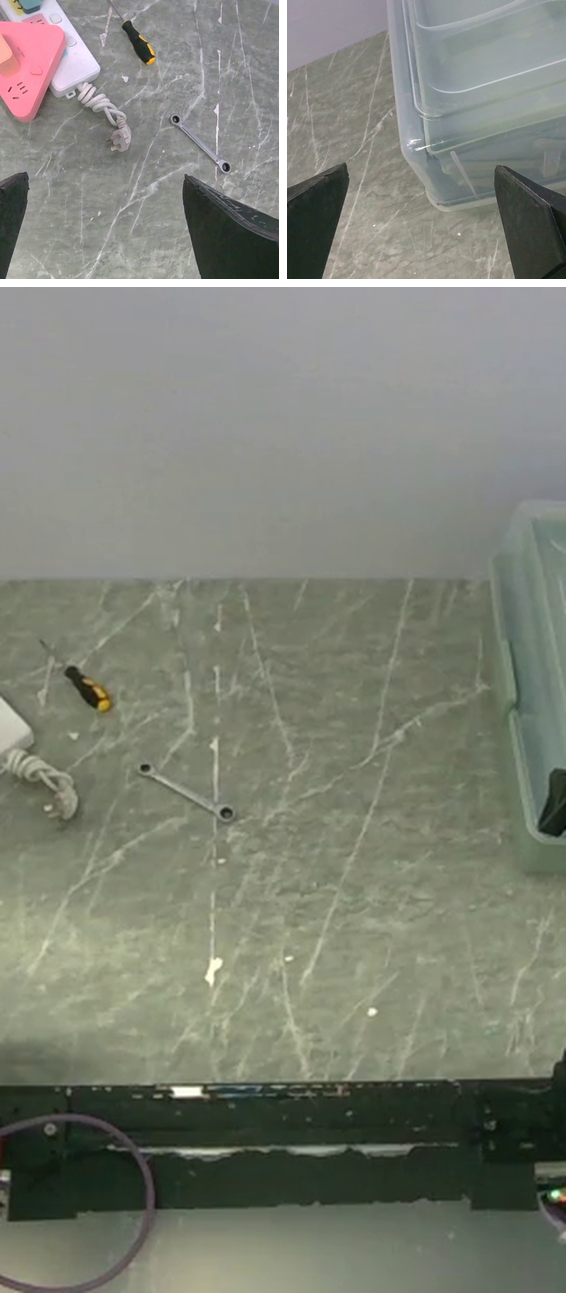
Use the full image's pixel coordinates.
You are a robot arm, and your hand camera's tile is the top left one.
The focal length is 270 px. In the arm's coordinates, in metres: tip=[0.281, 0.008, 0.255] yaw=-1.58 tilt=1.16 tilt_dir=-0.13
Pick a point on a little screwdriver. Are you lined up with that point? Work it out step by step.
Little screwdriver: pixel (140, 45)
Spot straight below the gripper: (64, 202)
Error right in the picture ≈ 0.105 m
Error up in the picture ≈ 0.256 m
Picture right, in the arm's axes = (cos(yaw), sin(yaw)) = (cos(-1.58), sin(-1.58)) = (-0.009, -1.000)
Picture up, in the arm's axes = (-sin(yaw), cos(yaw)) = (1.000, -0.009)
Move = error right × picture right + error up × picture up = 0.105 × (-0.009, -1.000) + 0.256 × (1.000, -0.009) = (0.255, -0.107) m
Goal = tip + move = (0.281, 0.008) + (0.255, -0.107) = (0.536, -0.099) m
Distance to move = √(0.255² + (-0.107)²) = 0.277 m
Lined up (within 0.02 m)? 0.277 ≥ 0.02, so no
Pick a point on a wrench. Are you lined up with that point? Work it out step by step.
Wrench: pixel (199, 143)
Spot straight below the gripper: (64, 202)
Error right in the picture ≈ 0.221 m
Error up in the picture ≈ 0.103 m
Picture right, in the arm's axes = (cos(yaw), sin(yaw)) = (cos(-1.58), sin(-1.58)) = (-0.009, -1.000)
Picture up, in the arm's axes = (-sin(yaw), cos(yaw)) = (1.000, -0.009)
Move = error right × picture right + error up × picture up = 0.221 × (-0.009, -1.000) + 0.103 × (1.000, -0.009) = (0.101, -0.222) m
Goal = tip + move = (0.281, 0.008) + (0.101, -0.222) = (0.382, -0.214) m
Distance to move = √(0.101² + (-0.222)²) = 0.244 m
Lined up (within 0.02 m)? 0.244 ≥ 0.02, so no
